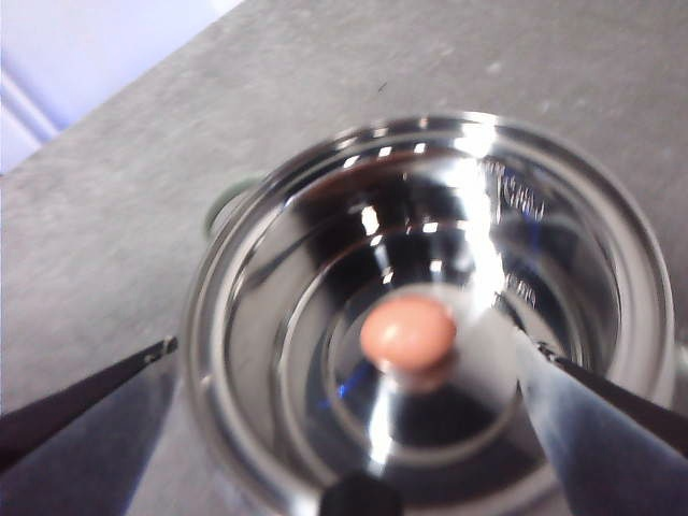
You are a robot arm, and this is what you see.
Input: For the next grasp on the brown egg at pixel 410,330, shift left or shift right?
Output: right
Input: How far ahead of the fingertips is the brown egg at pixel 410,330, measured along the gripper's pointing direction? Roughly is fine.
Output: roughly 0.12 m
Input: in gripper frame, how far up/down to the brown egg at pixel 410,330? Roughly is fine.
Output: down: 0.06 m
